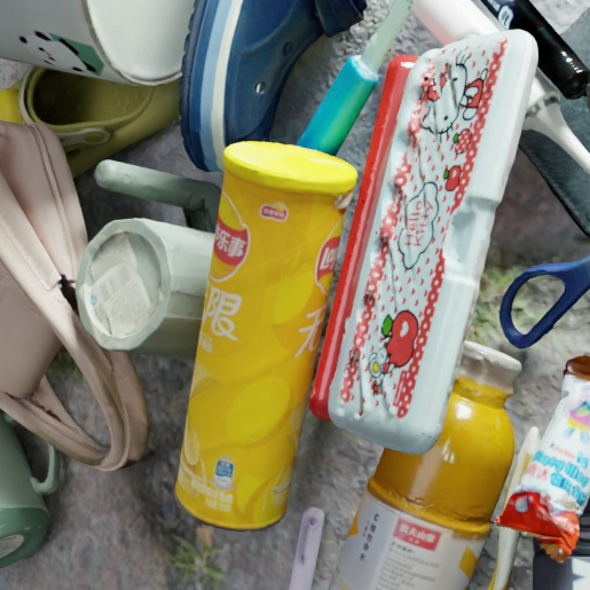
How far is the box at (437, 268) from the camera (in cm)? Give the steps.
Edges: (472, 36), (370, 442)
Actual size parallel to the image plane: about 21.4 cm
Size in the image = sqrt((472 - 370)^2 + (442 - 36)^2) = 419 px
Focal length: about 1050 px
Distance from the camera = focal length * actual size / size in the image = 1050 * 21.4 / 419 = 53.6 cm
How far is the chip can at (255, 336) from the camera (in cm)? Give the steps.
Edges: (292, 145), (238, 531)
Actual size parallel to the image plane: about 22.0 cm
Size in the image = sqrt((292 - 238)^2 + (531 - 145)^2) = 390 px
Distance from the camera = focal length * actual size / size in the image = 1050 * 22.0 / 390 = 59.2 cm
